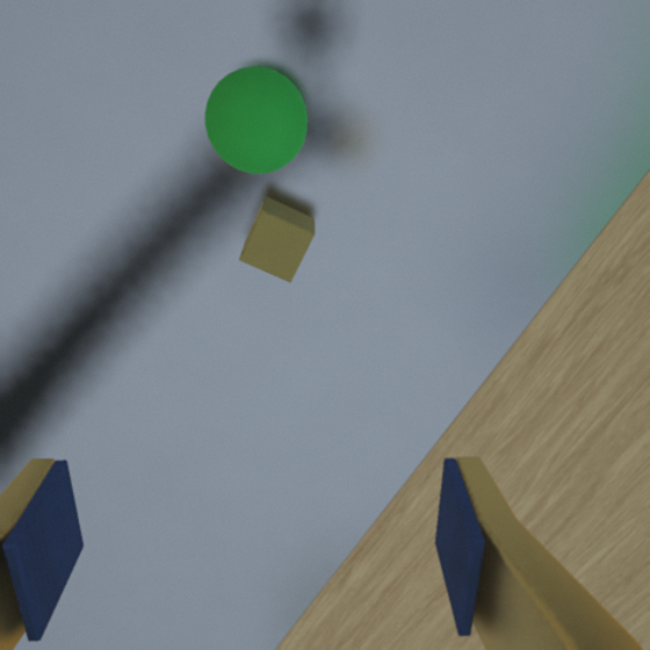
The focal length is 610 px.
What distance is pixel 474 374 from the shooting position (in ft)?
1.106

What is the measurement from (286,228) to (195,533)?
0.708 feet

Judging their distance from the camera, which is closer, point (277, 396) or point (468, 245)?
point (468, 245)

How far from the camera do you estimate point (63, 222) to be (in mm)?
296

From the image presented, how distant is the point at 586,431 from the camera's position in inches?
54.68

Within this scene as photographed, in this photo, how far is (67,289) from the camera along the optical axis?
31.1cm

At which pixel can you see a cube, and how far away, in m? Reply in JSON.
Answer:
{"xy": [277, 239], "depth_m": 0.275}

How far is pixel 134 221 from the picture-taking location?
296 millimetres

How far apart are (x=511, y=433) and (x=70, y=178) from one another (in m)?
1.267

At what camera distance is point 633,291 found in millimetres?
1242

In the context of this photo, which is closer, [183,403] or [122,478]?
[183,403]

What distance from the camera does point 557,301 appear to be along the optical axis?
4.092 ft

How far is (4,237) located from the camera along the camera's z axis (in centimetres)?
29.8

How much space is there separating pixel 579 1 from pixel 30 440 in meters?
0.355

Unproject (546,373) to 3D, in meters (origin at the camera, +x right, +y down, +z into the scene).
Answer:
(0.477, 0.104, 1.321)

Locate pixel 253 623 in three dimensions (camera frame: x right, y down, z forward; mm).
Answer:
(-49, 205, 420)

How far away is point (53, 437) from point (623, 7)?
35.7 cm

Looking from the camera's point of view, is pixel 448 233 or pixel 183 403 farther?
pixel 183 403

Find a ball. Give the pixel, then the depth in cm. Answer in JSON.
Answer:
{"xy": [255, 120], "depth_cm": 23.7}
